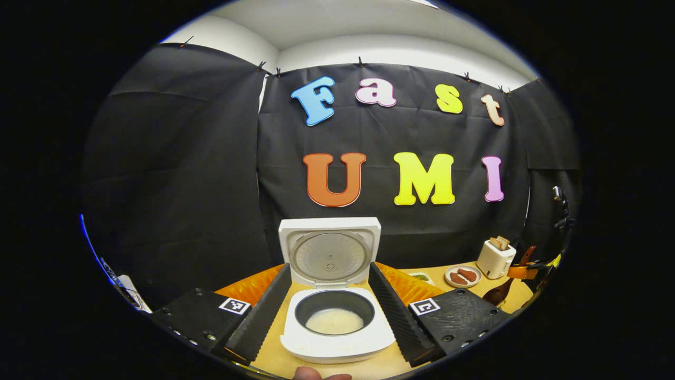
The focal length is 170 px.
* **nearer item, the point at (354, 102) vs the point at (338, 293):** The point at (338, 293)
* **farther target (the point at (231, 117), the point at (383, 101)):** The point at (383, 101)
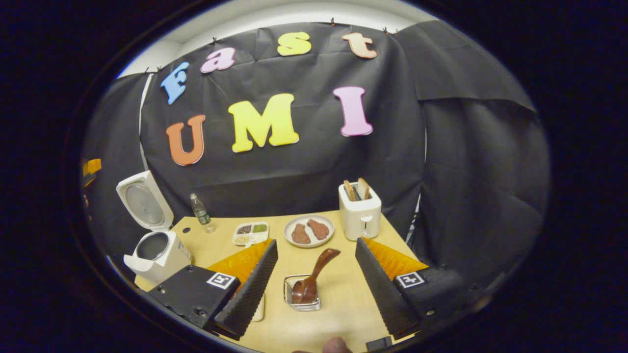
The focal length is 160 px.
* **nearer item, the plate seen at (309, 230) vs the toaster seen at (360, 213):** The toaster
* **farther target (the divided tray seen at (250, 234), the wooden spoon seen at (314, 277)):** The divided tray
